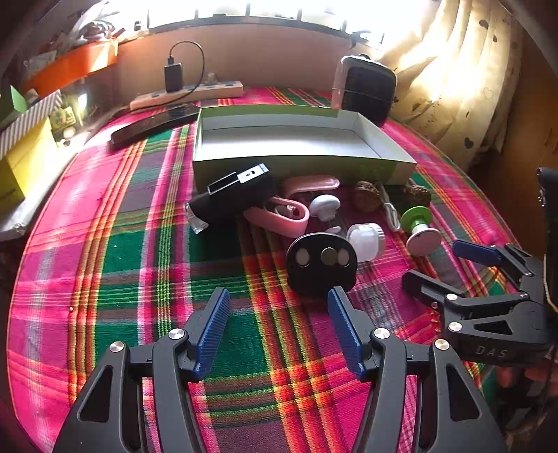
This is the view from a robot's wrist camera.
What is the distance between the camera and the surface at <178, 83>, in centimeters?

The surface at <178, 83> sits about 34.2cm away.

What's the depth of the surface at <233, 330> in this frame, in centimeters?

Roughly 11.4cm from the viewpoint.

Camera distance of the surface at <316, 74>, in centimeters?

Roughly 49.5cm.

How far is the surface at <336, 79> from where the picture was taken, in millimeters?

About 300mm.

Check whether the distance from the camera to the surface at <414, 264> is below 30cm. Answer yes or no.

Yes

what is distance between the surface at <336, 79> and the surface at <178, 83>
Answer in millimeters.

Just about 329mm.

